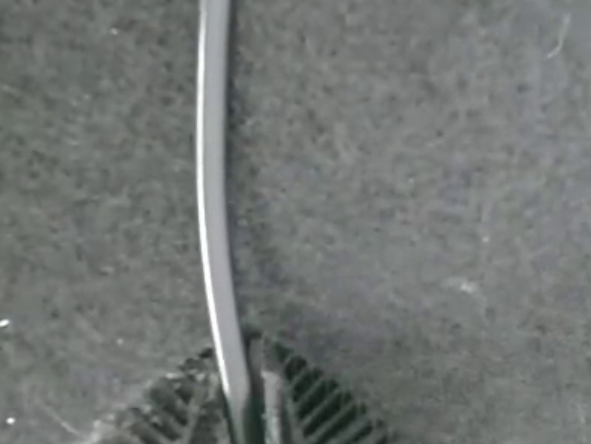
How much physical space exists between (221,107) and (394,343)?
0.05 meters

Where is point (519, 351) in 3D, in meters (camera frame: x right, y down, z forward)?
(0.039, 0.023, 0.118)

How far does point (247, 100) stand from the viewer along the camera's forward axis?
0.338 feet

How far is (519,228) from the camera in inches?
4.37

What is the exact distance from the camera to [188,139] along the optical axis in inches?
4.12

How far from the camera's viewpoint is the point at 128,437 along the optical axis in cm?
9.6

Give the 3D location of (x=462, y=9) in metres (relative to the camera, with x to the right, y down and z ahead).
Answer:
(0.024, -0.030, 0.100)

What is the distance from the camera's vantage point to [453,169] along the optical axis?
10.7 centimetres

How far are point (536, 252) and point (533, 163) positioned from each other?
15 mm

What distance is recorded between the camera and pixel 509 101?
10.4 cm

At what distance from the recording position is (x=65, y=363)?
0.12m

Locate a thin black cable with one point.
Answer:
(214, 215)

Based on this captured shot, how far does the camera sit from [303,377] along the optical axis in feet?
0.35

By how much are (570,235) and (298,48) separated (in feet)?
0.17

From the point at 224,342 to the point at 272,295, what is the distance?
0.01 metres
